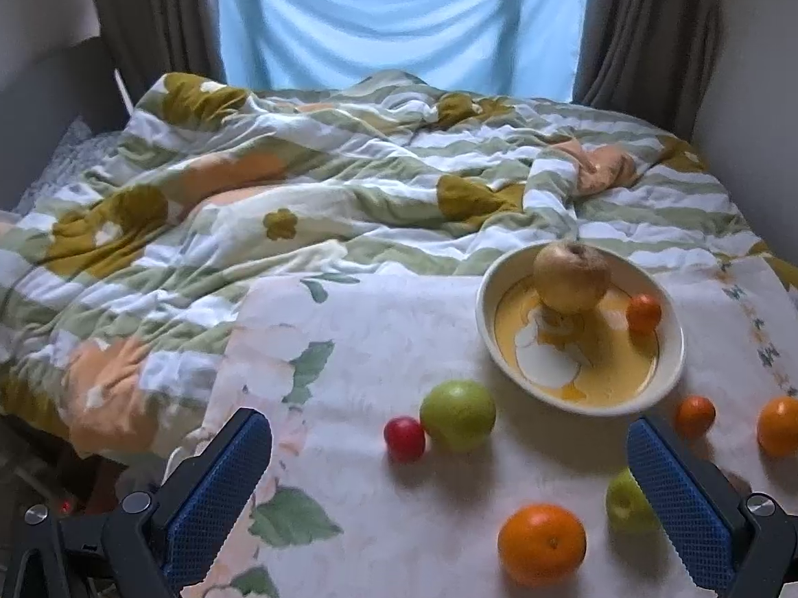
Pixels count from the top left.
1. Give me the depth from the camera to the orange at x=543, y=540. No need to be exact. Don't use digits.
Nine inches
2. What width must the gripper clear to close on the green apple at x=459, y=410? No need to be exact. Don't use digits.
Two inches
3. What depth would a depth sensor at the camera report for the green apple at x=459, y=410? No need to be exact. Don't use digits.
Eleven inches
